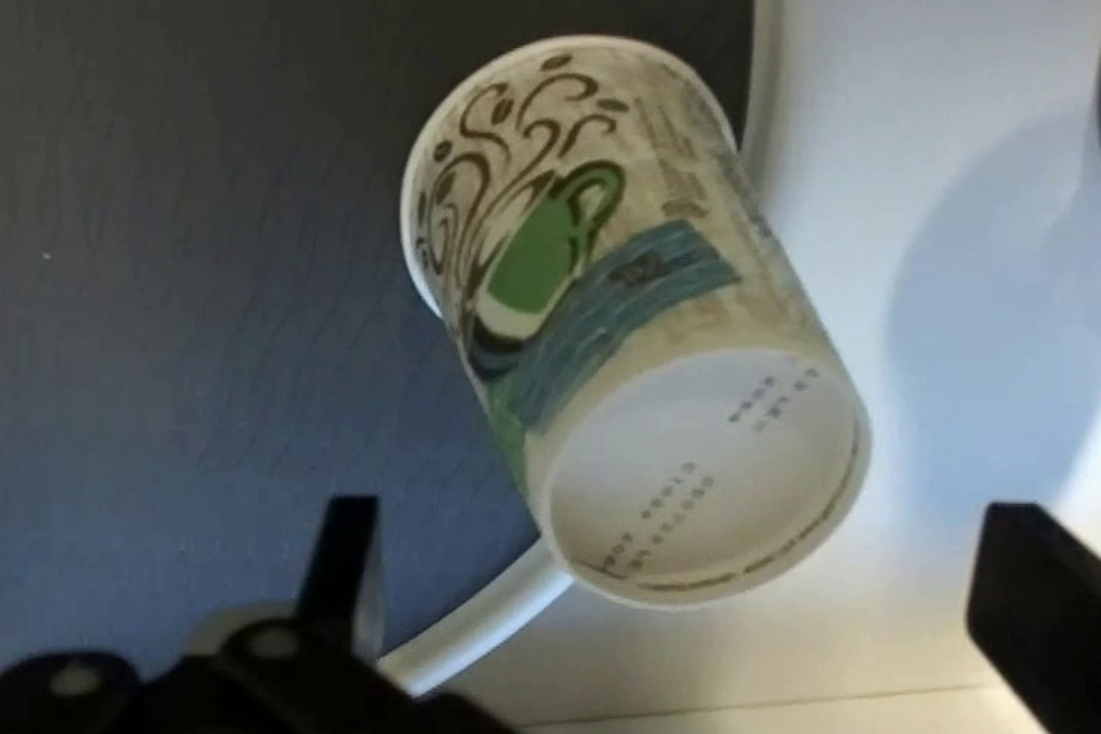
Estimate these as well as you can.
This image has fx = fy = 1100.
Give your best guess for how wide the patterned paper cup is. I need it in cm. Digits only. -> 6.4
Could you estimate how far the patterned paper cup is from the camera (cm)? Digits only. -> 19.8
